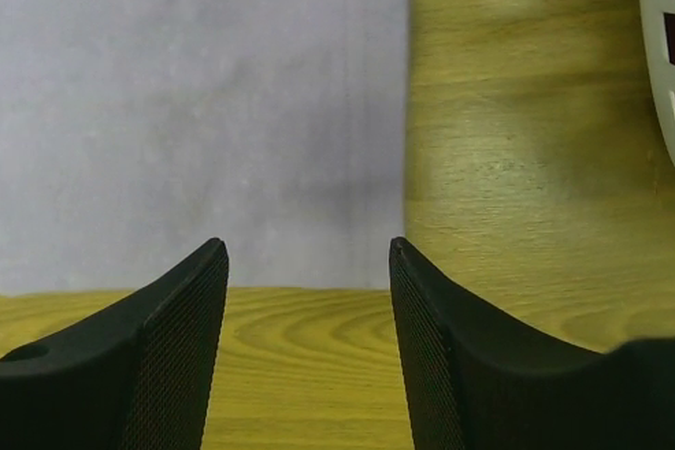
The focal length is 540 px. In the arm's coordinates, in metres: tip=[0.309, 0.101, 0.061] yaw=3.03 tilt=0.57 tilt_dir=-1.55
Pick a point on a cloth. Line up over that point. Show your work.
Cloth: at (148, 55)
Where the gripper would land: (321, 194)
Error right in the picture ≈ -0.058 m
Error up in the picture ≈ 0.051 m
Picture right, in the arm's axes = (cos(yaw), sin(yaw)) = (cos(3.03), sin(3.03)) = (-0.994, 0.111)
Picture up, in the arm's axes = (-sin(yaw), cos(yaw)) = (-0.111, -0.994)
Move = error right × picture right + error up × picture up = -0.058 × (-0.994, 0.111) + 0.051 × (-0.111, -0.994) = (0.052, -0.057) m
Goal = tip + move = (0.309, 0.101) + (0.052, -0.057) = (0.361, 0.044) m
Length of the move = √(0.052² + (-0.057)²) = 0.077 m
Lined up before the move (within 0.02 m)? 0.077 ≥ 0.02, so no
